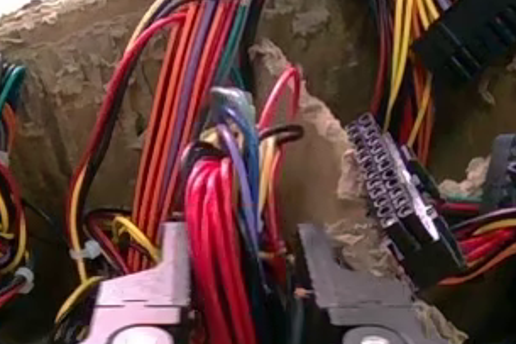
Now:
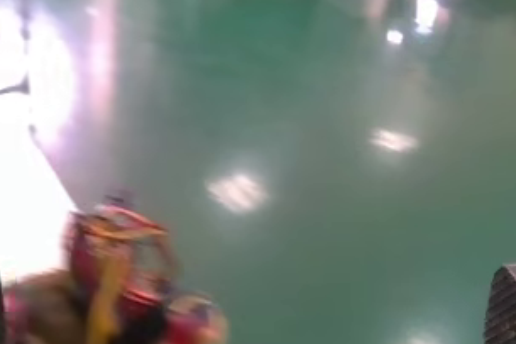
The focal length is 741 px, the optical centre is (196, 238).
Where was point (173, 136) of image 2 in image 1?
out of view
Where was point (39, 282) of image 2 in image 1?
out of view
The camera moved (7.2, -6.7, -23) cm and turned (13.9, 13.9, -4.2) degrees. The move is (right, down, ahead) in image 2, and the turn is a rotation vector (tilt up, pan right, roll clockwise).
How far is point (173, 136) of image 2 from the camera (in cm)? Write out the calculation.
Same point in image 1: out of view, so can't triangulate
Depth by eye ~ 231.0 cm
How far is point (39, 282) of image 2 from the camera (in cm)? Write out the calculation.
Same point in image 1: out of view, so can't triangulate
Depth by eye ~ 48.3 cm
